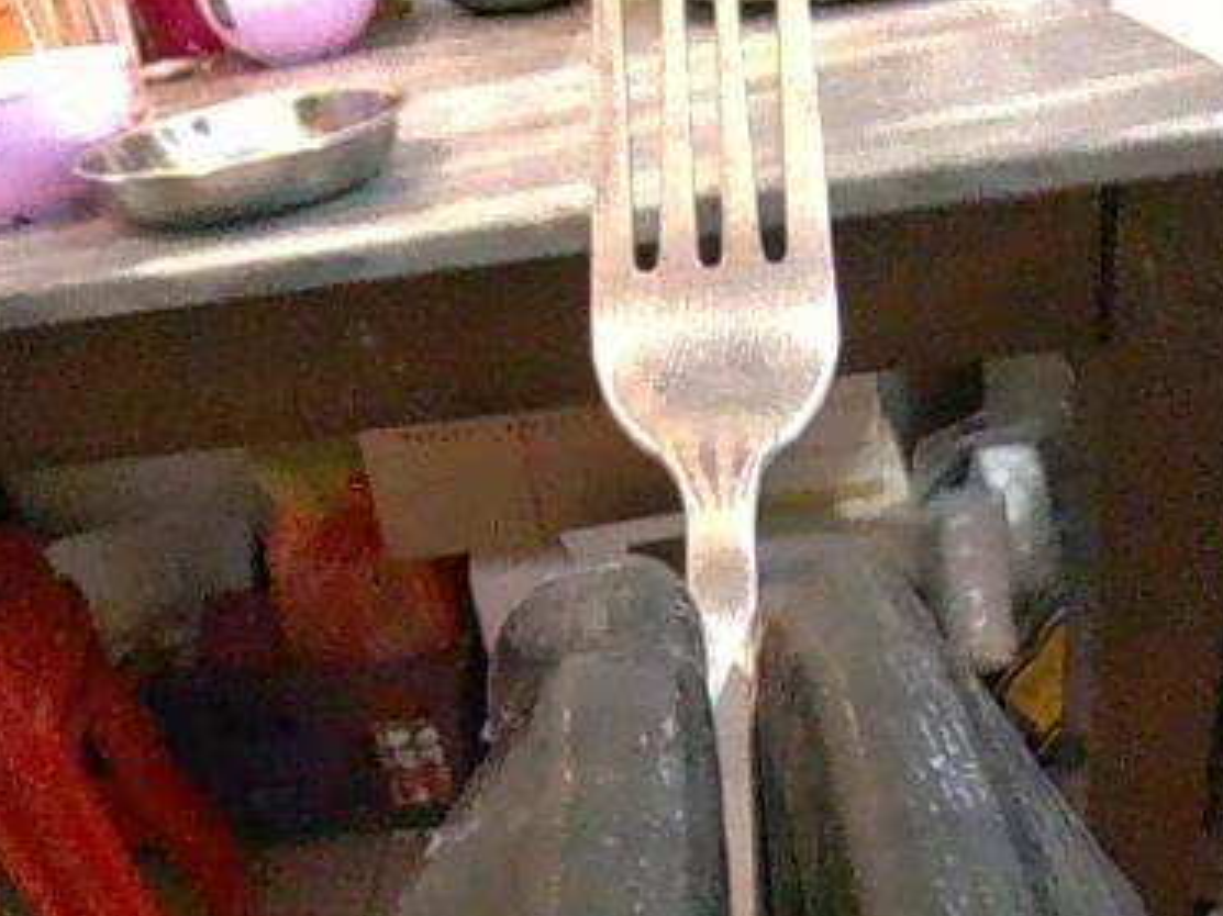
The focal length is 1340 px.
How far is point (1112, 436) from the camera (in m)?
0.588
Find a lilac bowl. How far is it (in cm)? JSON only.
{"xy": [288, 8], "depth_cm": 93.8}
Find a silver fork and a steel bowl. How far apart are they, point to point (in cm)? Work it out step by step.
Silver fork: at (713, 354), depth ≈ 12.1 cm
Steel bowl: at (258, 163), depth ≈ 55.7 cm
Difference across the image ≈ 22.2 cm
Depth difference = 55.7 - 12.1 = 43.6 cm
Straight-line distance = sqrt(difference across the image^2 + depth difference^2) = sqrt(22.2^2 + 43.6^2) = 48.9 cm
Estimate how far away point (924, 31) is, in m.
0.734
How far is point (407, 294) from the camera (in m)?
0.553
